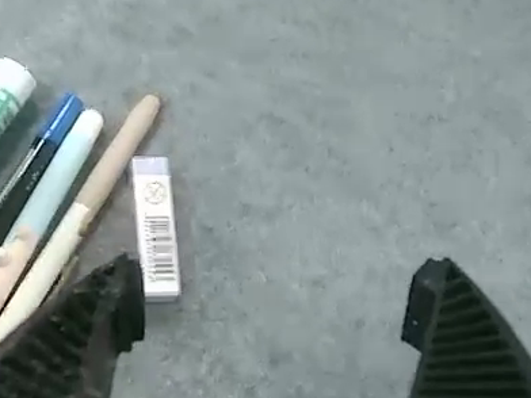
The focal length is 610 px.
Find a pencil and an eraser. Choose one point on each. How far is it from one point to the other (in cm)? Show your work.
Pencil: at (104, 179), depth ≈ 26.1 cm
Eraser: at (155, 229), depth ≈ 25.0 cm
Difference across the image ≈ 3.0 cm
Depth difference = 26.1 - 25.0 = 1.1 cm
Distance = √(difference across the image² + depth difference²) = √(3.0² + 1.1²) = 3.2 cm
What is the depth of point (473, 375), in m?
0.093
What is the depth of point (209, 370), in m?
0.251
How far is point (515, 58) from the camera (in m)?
0.347
